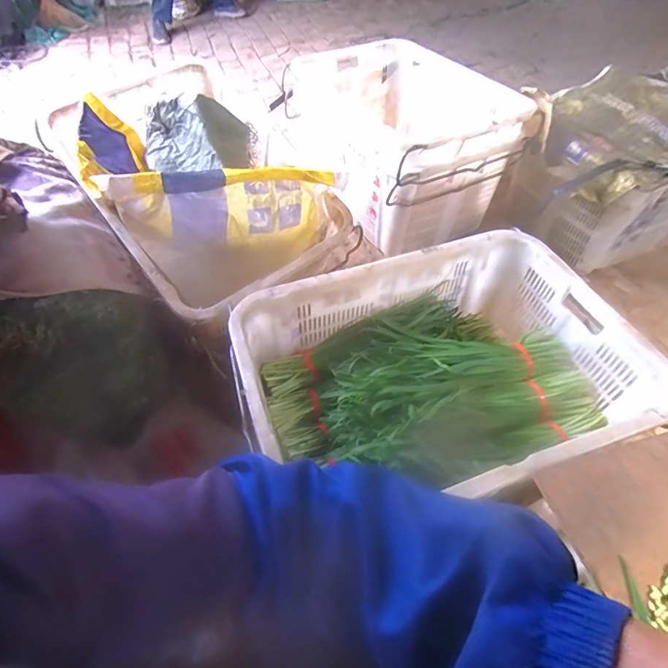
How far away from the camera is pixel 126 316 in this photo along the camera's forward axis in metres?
0.83

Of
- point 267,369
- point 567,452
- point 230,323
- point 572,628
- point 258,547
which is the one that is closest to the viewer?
point 572,628

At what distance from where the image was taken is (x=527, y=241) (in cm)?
91.4

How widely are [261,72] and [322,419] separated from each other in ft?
7.43

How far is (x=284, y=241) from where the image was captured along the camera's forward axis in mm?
1025

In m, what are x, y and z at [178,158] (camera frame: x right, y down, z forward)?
(-0.370, -0.419, 0.983)

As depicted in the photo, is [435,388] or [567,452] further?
[435,388]

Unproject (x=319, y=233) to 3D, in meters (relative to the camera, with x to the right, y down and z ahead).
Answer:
(-0.036, -0.245, 1.023)

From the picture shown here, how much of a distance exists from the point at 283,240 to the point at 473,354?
1.677 feet

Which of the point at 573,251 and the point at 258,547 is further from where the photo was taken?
the point at 573,251

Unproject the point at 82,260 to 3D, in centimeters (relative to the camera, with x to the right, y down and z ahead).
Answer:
(-43.2, -12.7, 71.0)

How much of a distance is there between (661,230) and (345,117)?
3.672ft

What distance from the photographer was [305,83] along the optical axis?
1.39m

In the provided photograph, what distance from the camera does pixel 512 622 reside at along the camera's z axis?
0.21 meters

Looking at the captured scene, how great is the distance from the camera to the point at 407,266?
894 mm

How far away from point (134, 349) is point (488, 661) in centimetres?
84.9

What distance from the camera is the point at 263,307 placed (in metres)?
0.81

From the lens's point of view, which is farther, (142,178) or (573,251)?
(573,251)

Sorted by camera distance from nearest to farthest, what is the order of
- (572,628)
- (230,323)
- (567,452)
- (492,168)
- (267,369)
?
1. (572,628)
2. (567,452)
3. (230,323)
4. (267,369)
5. (492,168)

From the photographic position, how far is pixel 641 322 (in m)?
1.23

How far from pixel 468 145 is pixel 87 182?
0.92 meters

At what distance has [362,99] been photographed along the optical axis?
1.54 m

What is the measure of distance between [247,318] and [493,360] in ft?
1.61
